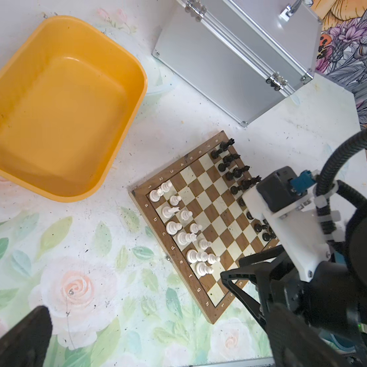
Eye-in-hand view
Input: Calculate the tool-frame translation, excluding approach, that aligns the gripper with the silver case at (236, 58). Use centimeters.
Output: right: 13.7 / up: 10.7
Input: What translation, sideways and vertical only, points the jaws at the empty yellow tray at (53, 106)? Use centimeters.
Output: left: 16.2 / up: 4.1
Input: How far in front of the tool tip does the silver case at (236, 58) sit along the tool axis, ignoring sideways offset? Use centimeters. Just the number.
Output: 38.3
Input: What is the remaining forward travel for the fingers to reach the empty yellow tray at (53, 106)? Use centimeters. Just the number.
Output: 30.5
